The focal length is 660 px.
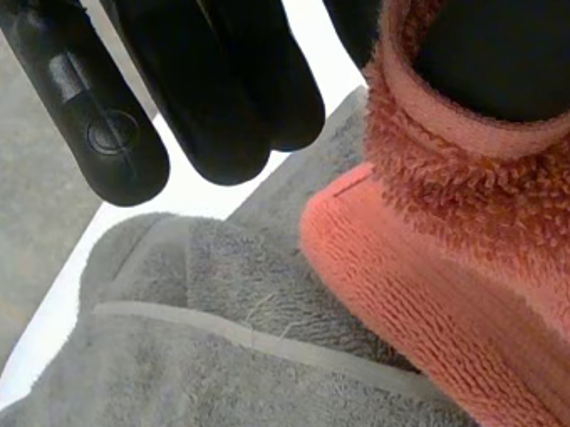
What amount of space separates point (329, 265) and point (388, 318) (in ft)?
0.134

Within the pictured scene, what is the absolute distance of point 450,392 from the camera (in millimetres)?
185

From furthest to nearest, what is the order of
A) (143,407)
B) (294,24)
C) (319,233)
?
(294,24), (143,407), (319,233)

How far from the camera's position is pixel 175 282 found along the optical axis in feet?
1.126

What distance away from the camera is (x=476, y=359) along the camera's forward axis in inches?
7.19

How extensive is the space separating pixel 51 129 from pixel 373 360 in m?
0.475

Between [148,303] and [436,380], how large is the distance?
0.197m

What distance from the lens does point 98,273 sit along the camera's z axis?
0.490m

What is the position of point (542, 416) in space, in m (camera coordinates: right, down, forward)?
(0.064, 0.050, 0.163)

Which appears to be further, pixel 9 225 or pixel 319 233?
pixel 9 225

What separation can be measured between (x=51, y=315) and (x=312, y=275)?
0.398 meters

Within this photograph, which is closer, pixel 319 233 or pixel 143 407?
pixel 319 233

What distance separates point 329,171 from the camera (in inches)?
12.53

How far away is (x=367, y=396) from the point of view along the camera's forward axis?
208mm

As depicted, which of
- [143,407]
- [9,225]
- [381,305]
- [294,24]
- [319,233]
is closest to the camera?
[381,305]

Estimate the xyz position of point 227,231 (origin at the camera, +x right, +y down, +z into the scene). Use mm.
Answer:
(-29, 9, 338)

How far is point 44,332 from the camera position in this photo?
59.0 centimetres

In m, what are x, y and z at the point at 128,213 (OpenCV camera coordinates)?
(-0.133, 0.000, 0.562)

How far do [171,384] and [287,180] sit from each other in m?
0.117

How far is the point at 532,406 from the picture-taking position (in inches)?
6.52

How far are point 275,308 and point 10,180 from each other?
1.366 feet

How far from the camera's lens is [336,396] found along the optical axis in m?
0.220

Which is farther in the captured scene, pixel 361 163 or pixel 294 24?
pixel 294 24
